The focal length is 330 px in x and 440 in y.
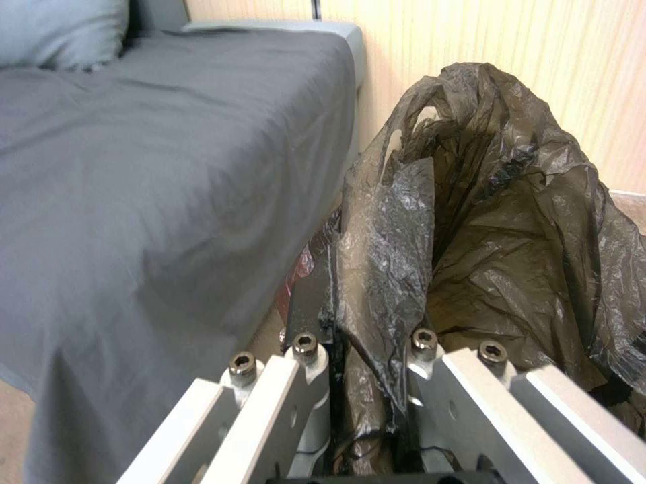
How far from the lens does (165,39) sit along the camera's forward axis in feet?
2.688

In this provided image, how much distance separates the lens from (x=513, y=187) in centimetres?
19.4

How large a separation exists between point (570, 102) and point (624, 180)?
0.653ft

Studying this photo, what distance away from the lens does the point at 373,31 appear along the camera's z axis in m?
0.786

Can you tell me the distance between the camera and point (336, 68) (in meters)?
0.645

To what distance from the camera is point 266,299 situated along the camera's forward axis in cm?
48.8

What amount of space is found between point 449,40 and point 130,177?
0.678 metres

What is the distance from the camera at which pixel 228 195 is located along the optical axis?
0.397 metres

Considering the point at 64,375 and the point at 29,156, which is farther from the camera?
the point at 29,156

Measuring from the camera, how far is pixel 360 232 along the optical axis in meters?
0.137

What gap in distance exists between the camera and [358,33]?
764mm

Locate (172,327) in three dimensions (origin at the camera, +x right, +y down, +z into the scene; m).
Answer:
(-0.148, 0.059, 0.331)

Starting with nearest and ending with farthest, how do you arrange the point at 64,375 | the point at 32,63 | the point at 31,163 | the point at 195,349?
the point at 64,375, the point at 195,349, the point at 31,163, the point at 32,63

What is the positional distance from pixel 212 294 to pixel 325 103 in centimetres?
35.7

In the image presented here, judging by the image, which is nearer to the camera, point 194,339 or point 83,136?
point 194,339

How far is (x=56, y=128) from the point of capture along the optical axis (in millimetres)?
506

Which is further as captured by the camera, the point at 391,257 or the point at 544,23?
the point at 544,23

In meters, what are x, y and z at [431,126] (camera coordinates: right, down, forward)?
(0.059, -0.048, 0.172)

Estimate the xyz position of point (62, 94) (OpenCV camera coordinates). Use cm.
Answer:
(-48.7, -22.1, 61.8)

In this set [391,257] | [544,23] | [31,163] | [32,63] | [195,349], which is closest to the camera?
[391,257]

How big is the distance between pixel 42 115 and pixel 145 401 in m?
0.474

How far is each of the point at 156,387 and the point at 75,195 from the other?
19.1 centimetres

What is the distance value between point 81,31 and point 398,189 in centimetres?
88.5
